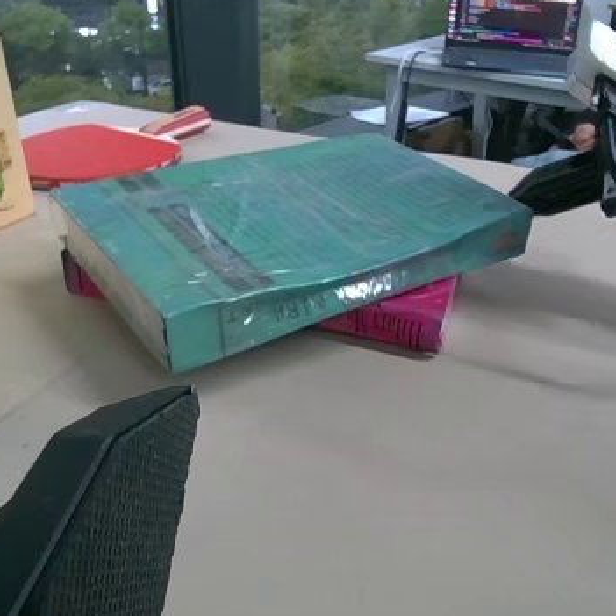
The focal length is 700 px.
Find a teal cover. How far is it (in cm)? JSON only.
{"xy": [220, 257], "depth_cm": 33.9}
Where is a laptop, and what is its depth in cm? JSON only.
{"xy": [516, 6], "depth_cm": 139.7}
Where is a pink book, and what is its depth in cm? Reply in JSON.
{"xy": [408, 322], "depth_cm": 36.1}
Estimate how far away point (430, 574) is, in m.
0.242
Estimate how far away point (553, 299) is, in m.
0.432
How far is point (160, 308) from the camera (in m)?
0.297
